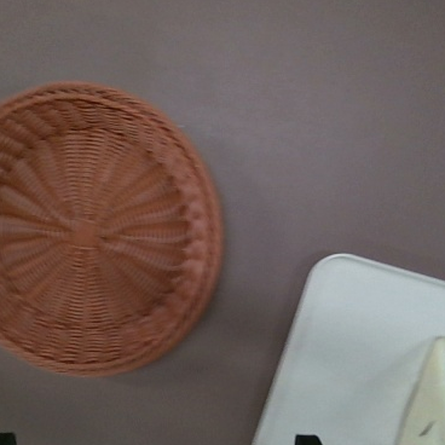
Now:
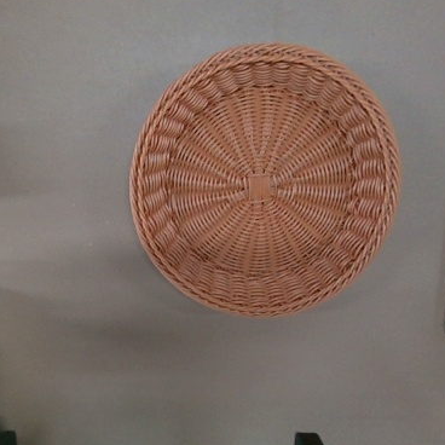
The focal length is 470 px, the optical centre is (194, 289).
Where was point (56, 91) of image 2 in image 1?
out of view
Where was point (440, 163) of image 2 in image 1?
[281, 268]
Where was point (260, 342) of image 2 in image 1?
[57, 398]
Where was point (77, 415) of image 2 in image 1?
out of view
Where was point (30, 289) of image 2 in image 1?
out of view
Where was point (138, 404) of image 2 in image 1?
out of view
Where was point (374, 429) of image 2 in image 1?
out of view
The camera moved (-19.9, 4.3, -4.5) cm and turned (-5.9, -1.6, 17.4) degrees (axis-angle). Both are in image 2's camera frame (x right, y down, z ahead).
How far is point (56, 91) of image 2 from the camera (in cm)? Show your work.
Same point in image 1: out of view, so can't triangulate
Estimated depth ≈ 54.1 cm
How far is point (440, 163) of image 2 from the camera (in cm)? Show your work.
Same point in image 1: (281, 268)
Lens distortion: small
Without the rotation = (281, 268) rotated by (5.9, 1.6, -17.4) degrees = (278, 192)
Shift in x = 278 - 440 = -162 px
Pixels from centre = 278 - 194 = 84 px
Depth = (focal length · move right - pixels from centre · move ahead) / shift = (470 · (-19.9) - 84 · (-4.5)) / (-162) = (-9353 - (-378)) / (-162) = -8975 / (-162) = 55.4 cm
